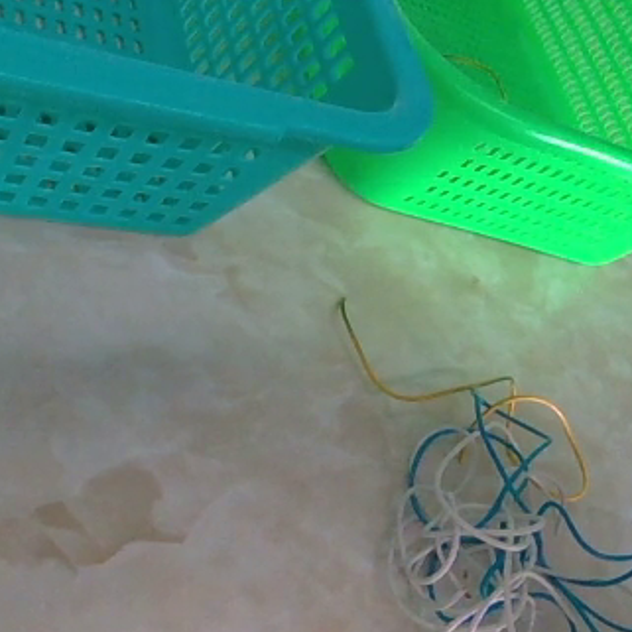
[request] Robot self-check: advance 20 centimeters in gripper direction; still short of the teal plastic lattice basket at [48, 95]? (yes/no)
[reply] No.
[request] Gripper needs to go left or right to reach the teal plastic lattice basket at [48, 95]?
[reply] left
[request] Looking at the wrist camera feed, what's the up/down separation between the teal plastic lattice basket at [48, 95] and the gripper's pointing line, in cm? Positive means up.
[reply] 3.1
